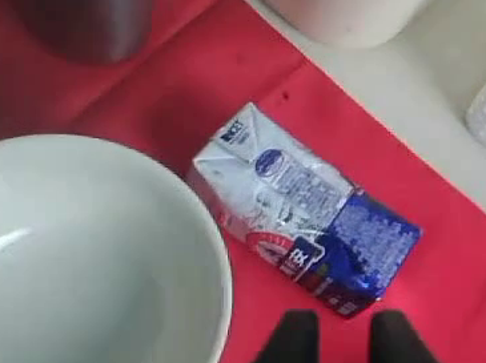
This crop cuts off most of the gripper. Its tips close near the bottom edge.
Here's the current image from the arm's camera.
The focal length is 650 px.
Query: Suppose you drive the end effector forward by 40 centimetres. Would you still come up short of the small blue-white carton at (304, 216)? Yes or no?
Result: no
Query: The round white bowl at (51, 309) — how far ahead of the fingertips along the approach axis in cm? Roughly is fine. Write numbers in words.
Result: fourteen centimetres
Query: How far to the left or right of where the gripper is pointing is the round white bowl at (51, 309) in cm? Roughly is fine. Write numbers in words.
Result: left: twelve centimetres
